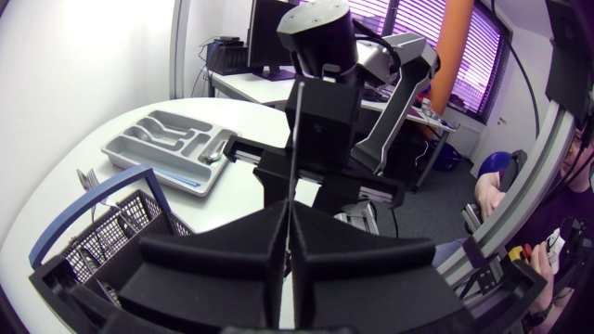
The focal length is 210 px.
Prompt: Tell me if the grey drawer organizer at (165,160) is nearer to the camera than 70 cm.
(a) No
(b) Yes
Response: b

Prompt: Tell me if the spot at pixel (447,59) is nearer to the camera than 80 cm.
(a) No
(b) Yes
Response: a

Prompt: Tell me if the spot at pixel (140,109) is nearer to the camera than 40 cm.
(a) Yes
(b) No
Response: b

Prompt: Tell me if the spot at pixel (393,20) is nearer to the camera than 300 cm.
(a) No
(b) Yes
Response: b

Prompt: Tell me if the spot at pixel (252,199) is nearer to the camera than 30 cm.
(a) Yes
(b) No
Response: b

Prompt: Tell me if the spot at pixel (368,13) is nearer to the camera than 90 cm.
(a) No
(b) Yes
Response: a

